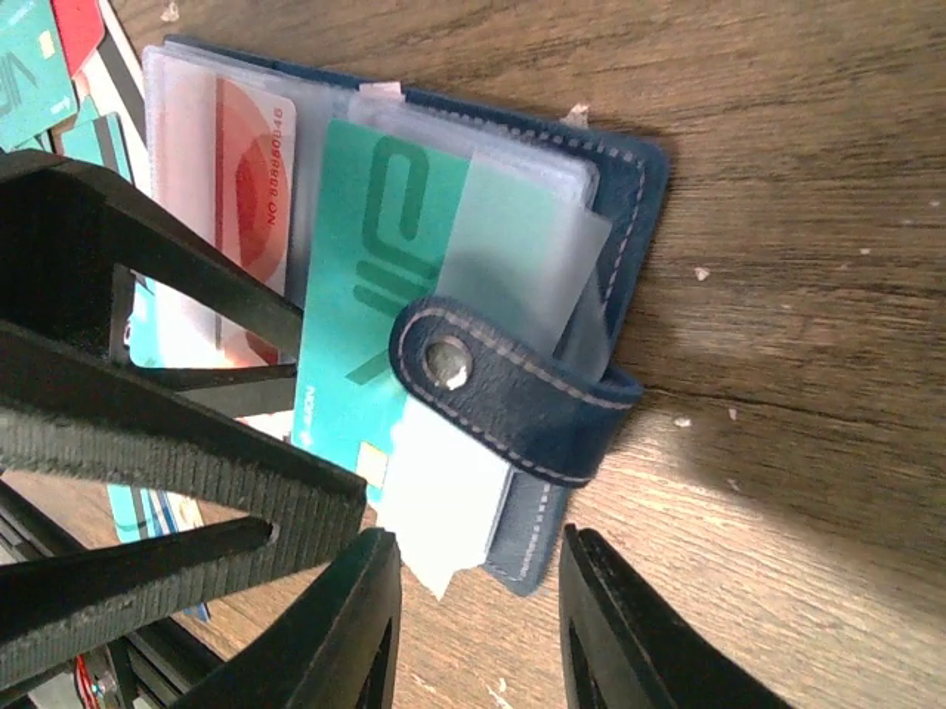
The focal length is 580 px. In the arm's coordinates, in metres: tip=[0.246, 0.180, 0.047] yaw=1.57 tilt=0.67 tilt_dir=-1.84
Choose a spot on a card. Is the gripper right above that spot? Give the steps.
Card: at (37, 99)
Spot straight below the gripper: (569, 490)
Error right in the picture ≈ -0.252 m
Error up in the picture ≈ 0.098 m
Picture right, in the arm's axes = (cos(yaw), sin(yaw)) = (cos(1.57), sin(1.57)) = (0.001, 1.000)
Picture up, in the arm's axes = (-sin(yaw), cos(yaw)) = (-1.000, 0.001)
Move = error right × picture right + error up × picture up = -0.252 × (0.001, 1.000) + 0.098 × (-1.000, 0.001) = (-0.098, -0.252) m
Goal = tip + move = (0.246, 0.180) + (-0.098, -0.252) = (0.148, -0.072) m
Distance to move = √((-0.098)² + (-0.252)²) = 0.270 m
Lined up (within 0.02 m)? 0.270 ≥ 0.02, so no
